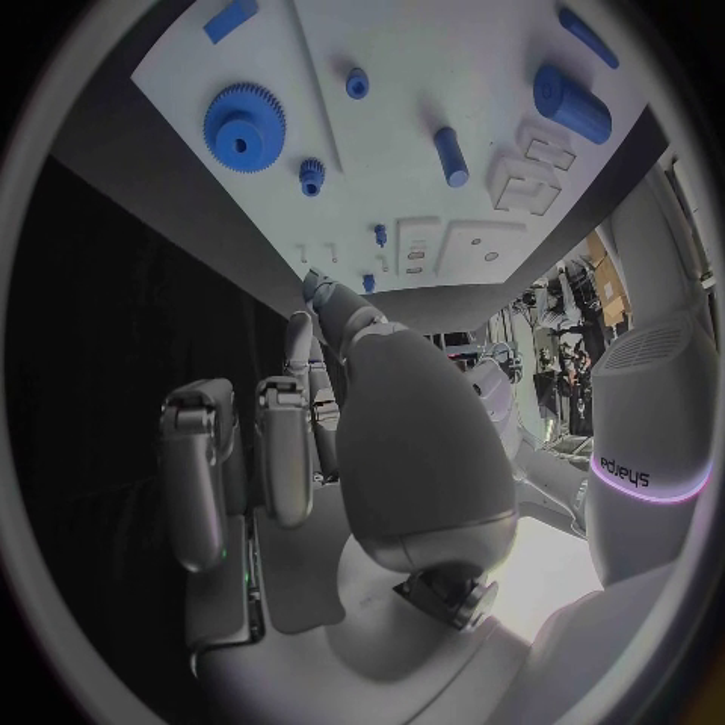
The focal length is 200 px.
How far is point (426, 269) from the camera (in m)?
0.294
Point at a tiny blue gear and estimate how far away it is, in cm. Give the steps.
Location: (313, 177)
Edges: (311, 159), (311, 197)
Size in the image = 197 - 159 = 38 px
Physical size ≈ 2.7 cm
Distance = focal length · physical size / size in the image = 200 · 2.7 / 38 = 14.2 cm
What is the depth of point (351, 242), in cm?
24.0
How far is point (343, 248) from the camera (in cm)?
24.9
